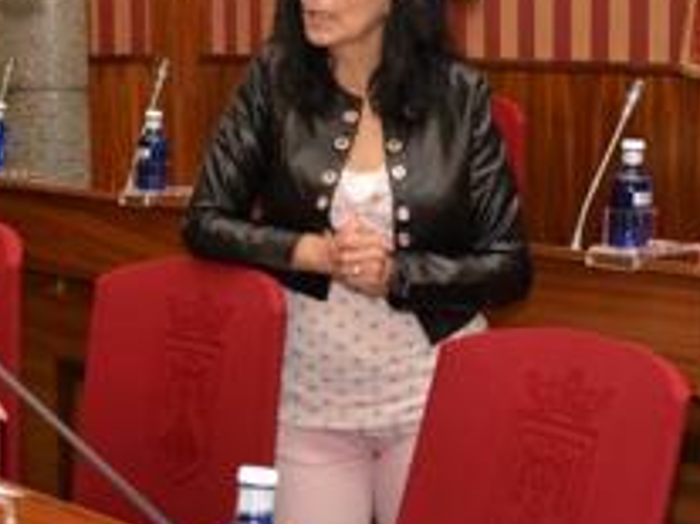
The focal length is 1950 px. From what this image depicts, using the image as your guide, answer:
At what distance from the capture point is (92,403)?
2.81 meters

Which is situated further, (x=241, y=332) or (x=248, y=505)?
(x=241, y=332)

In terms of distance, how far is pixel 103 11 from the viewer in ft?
21.5

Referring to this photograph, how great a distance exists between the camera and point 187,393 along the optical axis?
269 cm

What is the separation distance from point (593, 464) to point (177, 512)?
2.47ft

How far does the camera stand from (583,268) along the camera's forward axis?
3207 millimetres

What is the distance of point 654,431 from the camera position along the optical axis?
6.81 ft

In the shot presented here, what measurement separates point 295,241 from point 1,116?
2.40m

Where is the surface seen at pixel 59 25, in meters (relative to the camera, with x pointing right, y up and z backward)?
(-0.88, 0.72, -5.97)

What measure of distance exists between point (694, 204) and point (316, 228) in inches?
85.4

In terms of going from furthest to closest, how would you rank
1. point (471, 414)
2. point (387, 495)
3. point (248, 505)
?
1. point (387, 495)
2. point (471, 414)
3. point (248, 505)

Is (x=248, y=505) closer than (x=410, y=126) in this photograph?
Yes

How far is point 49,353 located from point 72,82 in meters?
1.84

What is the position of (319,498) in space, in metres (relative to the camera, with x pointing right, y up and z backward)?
(-0.04, -0.34, -2.82)

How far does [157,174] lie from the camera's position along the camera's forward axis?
450cm

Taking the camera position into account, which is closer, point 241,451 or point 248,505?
point 248,505

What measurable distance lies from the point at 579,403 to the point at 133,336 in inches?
33.2

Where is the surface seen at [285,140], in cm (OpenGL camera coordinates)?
(-10, 18, -297)

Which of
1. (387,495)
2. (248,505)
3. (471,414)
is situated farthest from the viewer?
(387,495)

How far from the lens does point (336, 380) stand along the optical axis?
2854mm

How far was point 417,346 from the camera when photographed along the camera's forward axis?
2.85 metres

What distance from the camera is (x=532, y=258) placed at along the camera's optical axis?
3200 mm

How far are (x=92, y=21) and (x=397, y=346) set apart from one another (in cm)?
397
